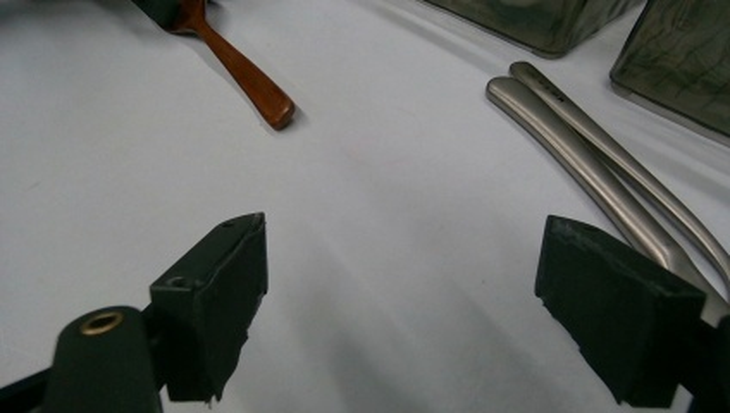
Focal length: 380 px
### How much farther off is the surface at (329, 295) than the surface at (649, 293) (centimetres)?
6.9cm

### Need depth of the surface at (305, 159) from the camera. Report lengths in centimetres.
17.0cm

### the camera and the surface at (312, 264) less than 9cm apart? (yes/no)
no

